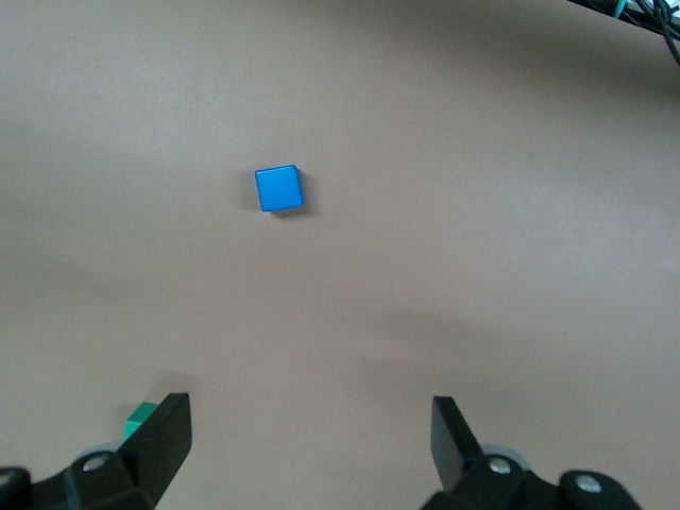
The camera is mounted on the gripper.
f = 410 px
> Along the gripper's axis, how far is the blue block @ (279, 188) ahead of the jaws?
About 343 mm.
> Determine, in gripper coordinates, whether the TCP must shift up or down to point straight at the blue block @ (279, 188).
Up.
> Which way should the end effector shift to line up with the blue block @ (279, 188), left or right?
Left.
